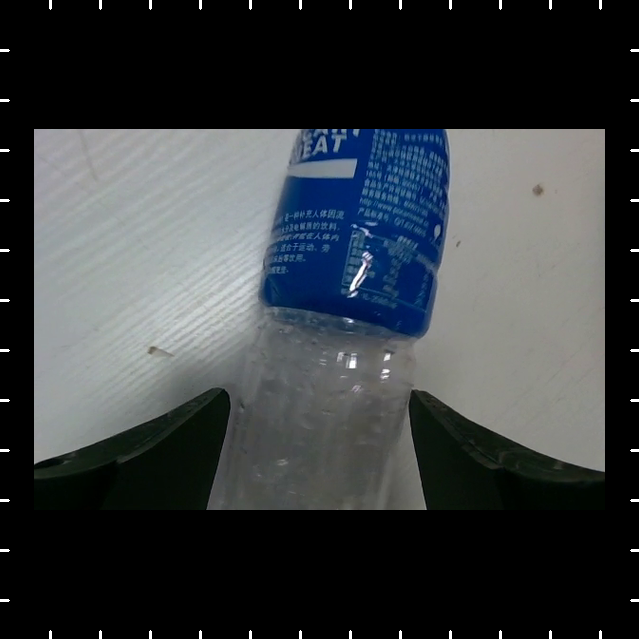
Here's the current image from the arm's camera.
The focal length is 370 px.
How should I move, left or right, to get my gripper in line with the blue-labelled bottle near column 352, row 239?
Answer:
I'd say right.
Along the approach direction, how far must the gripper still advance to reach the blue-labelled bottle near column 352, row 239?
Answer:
Looks like 1.6 centimetres.
